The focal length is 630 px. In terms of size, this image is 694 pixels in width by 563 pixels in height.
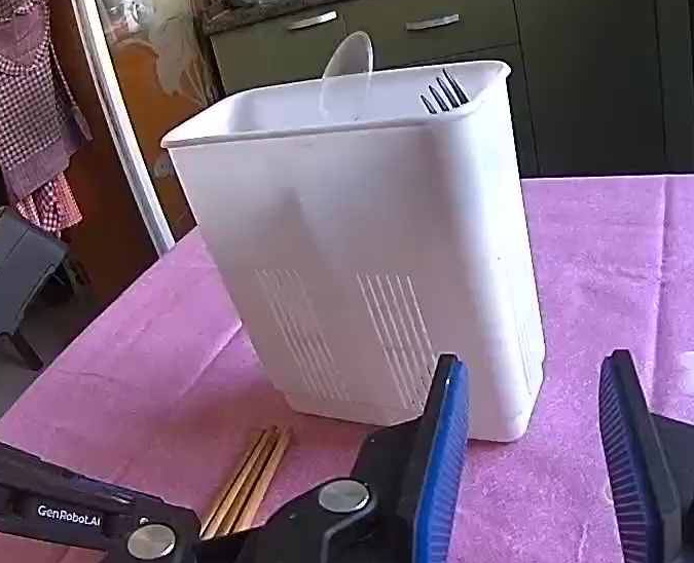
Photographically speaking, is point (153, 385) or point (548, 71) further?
point (548, 71)

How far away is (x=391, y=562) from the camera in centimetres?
7.6

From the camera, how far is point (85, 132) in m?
1.33

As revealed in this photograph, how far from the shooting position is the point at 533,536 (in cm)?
23.2

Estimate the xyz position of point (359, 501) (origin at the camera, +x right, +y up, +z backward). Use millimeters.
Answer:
(0, -30, -83)

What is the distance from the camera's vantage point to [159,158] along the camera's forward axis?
1.47m

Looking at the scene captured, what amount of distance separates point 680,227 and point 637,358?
0.13m

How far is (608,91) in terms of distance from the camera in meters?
1.67

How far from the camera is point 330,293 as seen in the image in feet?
0.86

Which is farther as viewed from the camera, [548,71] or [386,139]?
[548,71]

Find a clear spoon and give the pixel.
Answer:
[349, 81]

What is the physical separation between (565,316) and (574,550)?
0.15 metres

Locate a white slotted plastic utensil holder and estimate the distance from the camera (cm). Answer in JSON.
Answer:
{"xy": [367, 255], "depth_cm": 23.9}

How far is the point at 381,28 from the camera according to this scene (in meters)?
1.66

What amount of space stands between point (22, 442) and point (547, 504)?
34.1 centimetres

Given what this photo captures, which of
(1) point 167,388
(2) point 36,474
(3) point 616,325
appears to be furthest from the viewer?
(1) point 167,388

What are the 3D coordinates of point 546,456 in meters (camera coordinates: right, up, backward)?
(0.084, -0.079, -0.263)

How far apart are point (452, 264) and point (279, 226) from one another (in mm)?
74

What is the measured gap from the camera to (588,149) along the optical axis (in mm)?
1782
